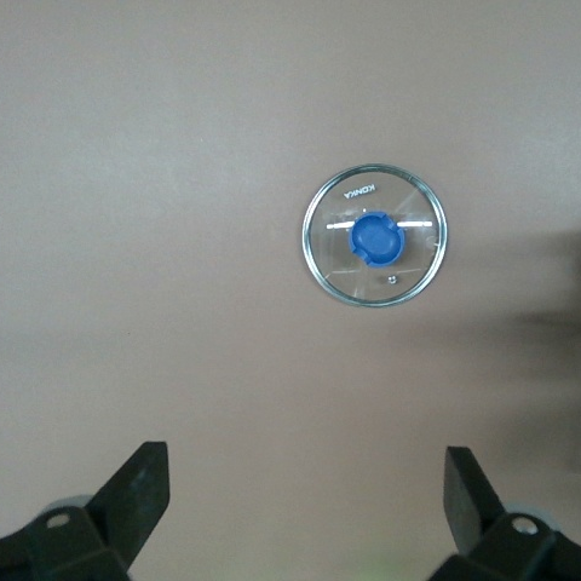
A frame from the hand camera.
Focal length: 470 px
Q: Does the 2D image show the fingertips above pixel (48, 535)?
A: yes
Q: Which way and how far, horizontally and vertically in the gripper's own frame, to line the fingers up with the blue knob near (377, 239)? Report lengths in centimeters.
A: 5.4 cm right, 9.3 cm up
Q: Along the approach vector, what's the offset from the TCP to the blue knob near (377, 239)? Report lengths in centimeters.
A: 35.9 cm
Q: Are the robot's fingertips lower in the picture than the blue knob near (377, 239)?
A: yes
